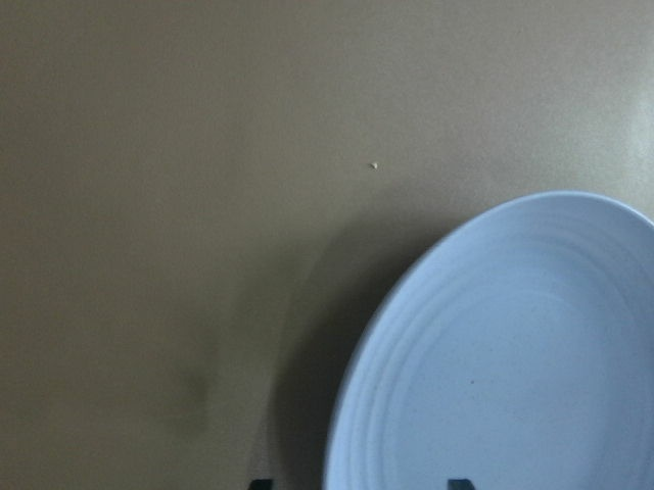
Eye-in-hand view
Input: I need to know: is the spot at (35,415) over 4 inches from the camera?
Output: yes
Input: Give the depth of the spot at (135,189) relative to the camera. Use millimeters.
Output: 162 millimeters
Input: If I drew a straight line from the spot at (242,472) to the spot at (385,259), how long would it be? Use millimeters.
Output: 100 millimeters
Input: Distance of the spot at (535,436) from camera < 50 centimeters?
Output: yes
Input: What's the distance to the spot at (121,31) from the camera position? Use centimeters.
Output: 15.9 centimeters
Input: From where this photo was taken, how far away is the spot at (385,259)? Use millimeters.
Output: 199 millimeters
